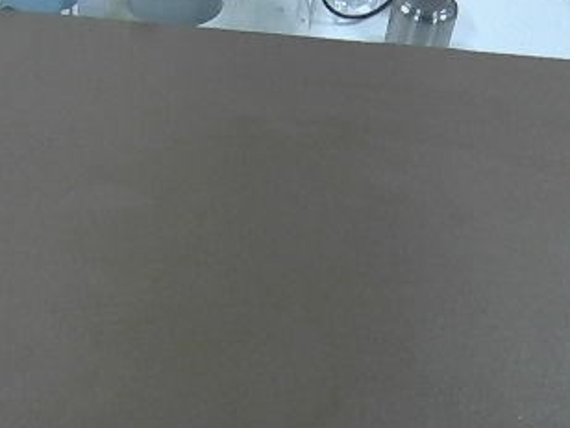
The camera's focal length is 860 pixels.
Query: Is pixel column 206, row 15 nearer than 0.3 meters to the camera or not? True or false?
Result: false
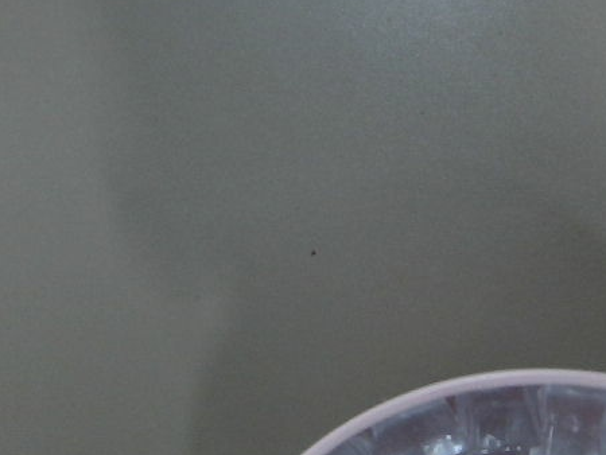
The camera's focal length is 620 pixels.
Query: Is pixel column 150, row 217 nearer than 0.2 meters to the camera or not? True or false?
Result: false
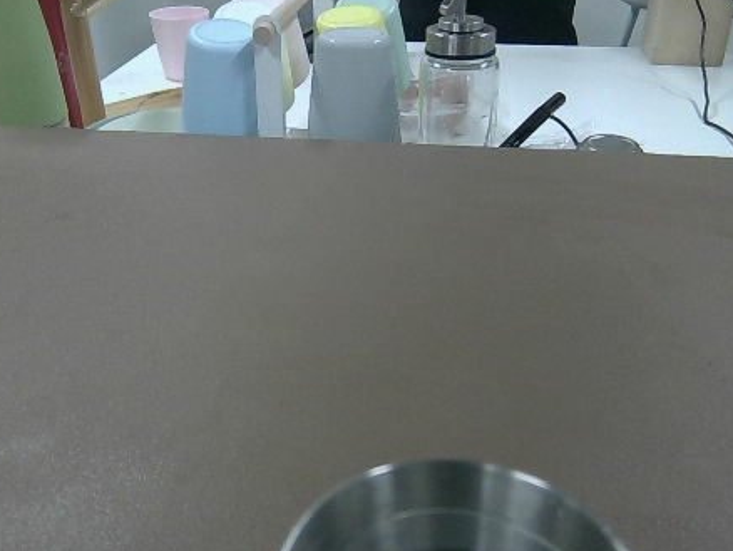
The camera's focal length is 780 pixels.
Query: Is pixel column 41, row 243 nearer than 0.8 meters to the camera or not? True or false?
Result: true
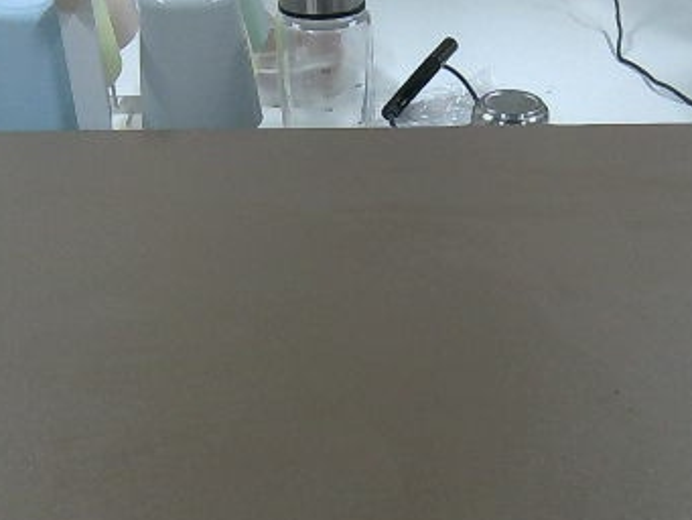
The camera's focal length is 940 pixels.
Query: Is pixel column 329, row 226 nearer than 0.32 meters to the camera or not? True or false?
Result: false
